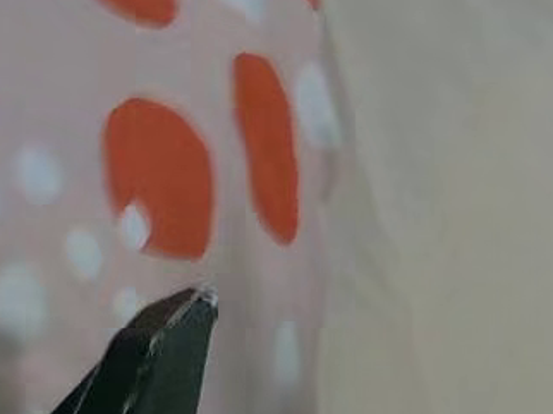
Can you tell me which is farther away, point (469, 31) or point (387, 244)?
A) point (469, 31)
B) point (387, 244)
Answer: A
Point (469, 136) or point (510, 411): which one is nearer the camera?
A) point (510, 411)
B) point (469, 136)
Answer: A
What's the range from the camera to point (102, 131)?
A) 1 in
B) 3 in
C) 6 in
Answer: C
Would you say point (509, 110) lies more than 7.7 in from where the camera is?
A) Yes
B) No
Answer: A
From where this photo was taken, how far away is point (177, 392)?
A) 8 in
B) 4 in
Answer: B
